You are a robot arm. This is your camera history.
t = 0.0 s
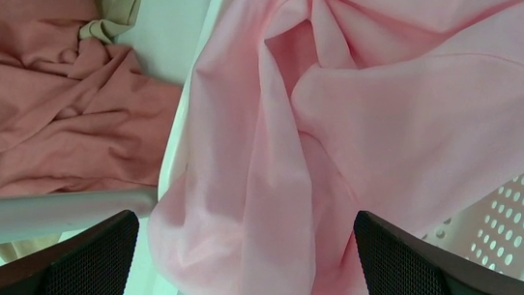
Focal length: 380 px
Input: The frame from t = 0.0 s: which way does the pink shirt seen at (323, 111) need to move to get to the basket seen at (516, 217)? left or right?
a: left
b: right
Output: b
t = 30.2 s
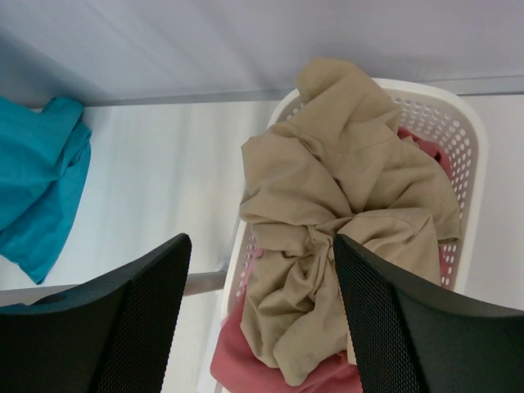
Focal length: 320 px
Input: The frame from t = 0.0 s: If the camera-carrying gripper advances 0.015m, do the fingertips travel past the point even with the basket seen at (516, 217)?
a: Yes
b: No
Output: b
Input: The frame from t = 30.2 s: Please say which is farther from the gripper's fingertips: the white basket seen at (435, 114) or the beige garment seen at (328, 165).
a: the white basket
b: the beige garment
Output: a
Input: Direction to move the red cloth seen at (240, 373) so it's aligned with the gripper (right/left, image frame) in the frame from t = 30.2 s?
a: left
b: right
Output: b
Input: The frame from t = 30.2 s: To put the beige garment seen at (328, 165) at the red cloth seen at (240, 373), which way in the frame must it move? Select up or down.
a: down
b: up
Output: a
